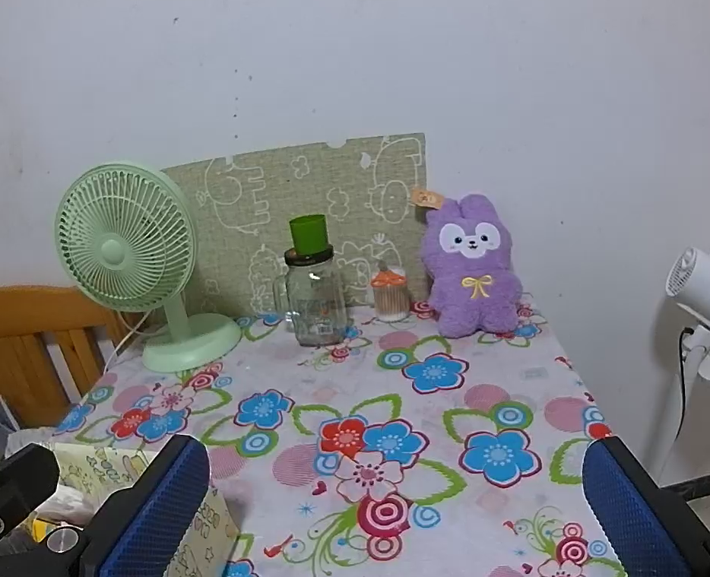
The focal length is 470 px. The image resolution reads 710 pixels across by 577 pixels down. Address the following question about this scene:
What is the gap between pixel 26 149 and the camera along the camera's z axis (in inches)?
29.15

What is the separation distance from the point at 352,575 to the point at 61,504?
9.87 inches

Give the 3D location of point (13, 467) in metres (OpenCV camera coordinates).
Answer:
(-0.107, 0.052, 0.108)

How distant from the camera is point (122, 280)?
0.580 meters

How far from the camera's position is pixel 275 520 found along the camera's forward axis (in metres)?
0.387

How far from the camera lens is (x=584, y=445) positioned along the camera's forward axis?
1.347ft

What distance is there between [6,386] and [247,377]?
79.6cm

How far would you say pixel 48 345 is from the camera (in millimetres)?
893

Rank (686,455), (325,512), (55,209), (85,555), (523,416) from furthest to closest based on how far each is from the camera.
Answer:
1. (686,455)
2. (55,209)
3. (523,416)
4. (325,512)
5. (85,555)

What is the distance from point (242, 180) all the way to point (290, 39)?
9.62 inches

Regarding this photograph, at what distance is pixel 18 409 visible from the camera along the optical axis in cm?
94.1

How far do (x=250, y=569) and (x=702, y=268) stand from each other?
722mm

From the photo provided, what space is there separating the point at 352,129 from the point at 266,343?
36.2 centimetres

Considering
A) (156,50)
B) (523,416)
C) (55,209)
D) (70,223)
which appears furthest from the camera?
(55,209)

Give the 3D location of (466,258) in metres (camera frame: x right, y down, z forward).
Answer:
(0.158, -0.044, 0.656)

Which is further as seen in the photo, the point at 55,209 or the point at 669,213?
the point at 55,209

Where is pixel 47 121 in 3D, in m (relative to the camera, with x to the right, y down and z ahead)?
(-0.598, -0.325, 0.719)

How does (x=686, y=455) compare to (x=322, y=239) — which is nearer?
(x=322, y=239)

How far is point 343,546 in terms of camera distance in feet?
1.152

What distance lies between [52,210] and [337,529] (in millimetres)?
808

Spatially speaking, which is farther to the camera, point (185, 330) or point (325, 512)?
point (185, 330)

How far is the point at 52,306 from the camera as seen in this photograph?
825 millimetres

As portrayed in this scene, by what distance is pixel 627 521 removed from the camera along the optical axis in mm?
78
